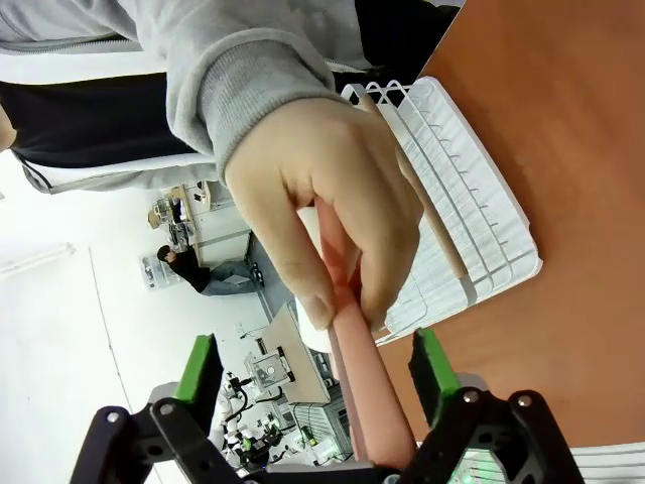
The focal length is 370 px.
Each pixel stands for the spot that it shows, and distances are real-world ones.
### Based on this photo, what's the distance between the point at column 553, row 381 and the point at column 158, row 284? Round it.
approx 19 feet

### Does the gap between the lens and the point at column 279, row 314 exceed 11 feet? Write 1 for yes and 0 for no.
0

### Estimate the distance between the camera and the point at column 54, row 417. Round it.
About 13 feet from the camera.

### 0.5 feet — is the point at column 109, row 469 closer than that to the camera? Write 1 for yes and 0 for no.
1

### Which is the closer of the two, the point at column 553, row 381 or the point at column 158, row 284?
Going with the point at column 553, row 381.

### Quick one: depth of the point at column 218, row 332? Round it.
Looks like 17 feet.

